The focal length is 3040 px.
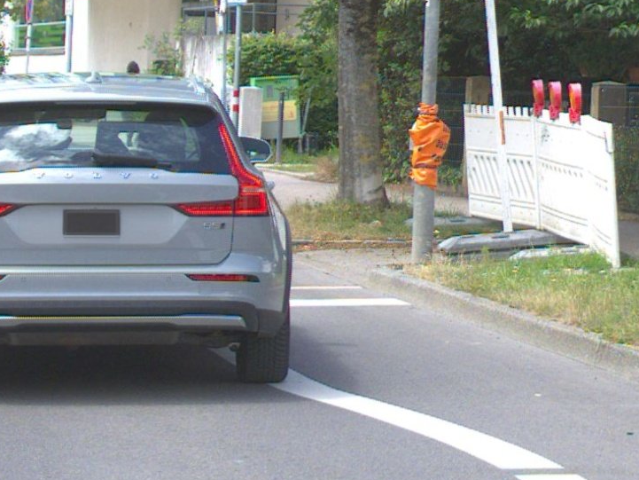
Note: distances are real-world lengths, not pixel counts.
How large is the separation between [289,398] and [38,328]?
4.79 feet

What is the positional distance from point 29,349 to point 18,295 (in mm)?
919

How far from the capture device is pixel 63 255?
1318 cm

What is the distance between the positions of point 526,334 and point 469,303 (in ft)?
5.14

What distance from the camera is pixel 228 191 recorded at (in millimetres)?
13185

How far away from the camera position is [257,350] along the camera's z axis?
14.0 metres

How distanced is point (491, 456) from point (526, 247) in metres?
11.2

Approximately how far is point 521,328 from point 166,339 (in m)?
4.75

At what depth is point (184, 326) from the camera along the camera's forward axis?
519 inches

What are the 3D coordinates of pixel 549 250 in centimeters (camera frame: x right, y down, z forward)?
(175, 8, 2309)

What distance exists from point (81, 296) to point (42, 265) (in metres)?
0.23

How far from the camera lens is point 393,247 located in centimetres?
2508

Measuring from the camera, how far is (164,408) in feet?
44.5

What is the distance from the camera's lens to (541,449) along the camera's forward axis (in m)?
12.3

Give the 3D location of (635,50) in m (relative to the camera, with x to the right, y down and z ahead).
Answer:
(3.74, -2.23, 35.90)

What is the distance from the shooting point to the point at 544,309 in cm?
1772

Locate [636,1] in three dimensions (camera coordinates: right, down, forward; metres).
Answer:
(3.54, -2.65, 33.73)

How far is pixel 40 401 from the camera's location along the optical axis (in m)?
13.9
